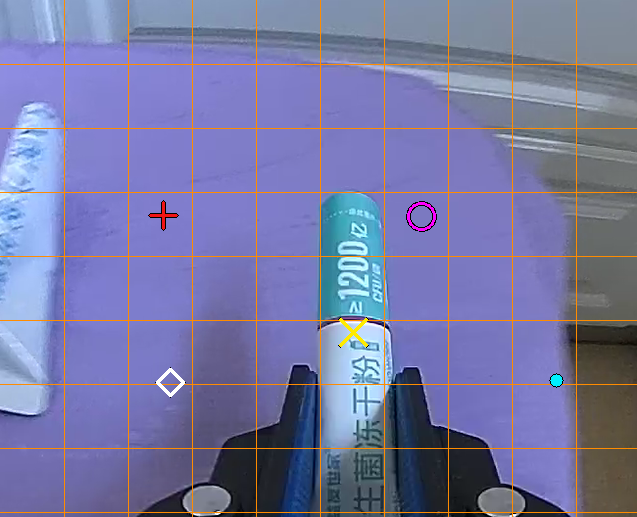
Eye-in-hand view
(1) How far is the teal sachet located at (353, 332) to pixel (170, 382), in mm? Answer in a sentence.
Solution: The teal sachet located at (353, 332) and pixel (170, 382) sit about 68 millimeters from each other.
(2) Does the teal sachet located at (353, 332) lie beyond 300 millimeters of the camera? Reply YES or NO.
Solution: NO
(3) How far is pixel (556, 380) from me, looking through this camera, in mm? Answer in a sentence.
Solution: As far as I can tell, pixel (556, 380) is 171 millimeters from the camera.
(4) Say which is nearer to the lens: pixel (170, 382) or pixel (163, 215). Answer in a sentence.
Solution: Looking at pixel (170, 382) and pixel (163, 215), the camera sits closer to pixel (170, 382).
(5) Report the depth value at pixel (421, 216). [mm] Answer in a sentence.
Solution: Looking through the camera, pixel (421, 216) is about 217 millimeters away.
